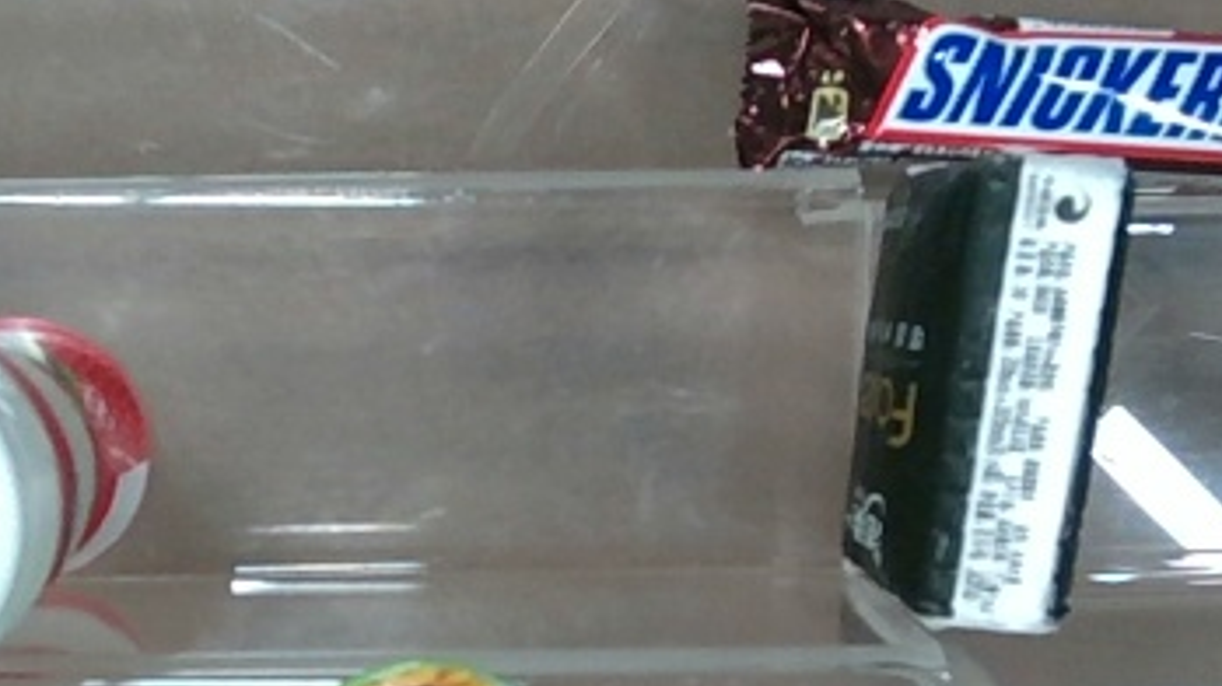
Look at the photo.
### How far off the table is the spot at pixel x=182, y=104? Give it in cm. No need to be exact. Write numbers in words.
zero centimetres

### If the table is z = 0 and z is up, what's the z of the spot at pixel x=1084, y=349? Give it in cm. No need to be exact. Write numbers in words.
fourteen centimetres

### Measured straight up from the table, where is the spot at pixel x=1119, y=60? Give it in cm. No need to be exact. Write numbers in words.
five centimetres

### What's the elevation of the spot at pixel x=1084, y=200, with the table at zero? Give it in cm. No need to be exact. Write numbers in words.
fourteen centimetres

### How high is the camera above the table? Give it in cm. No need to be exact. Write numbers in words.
thirty-five centimetres

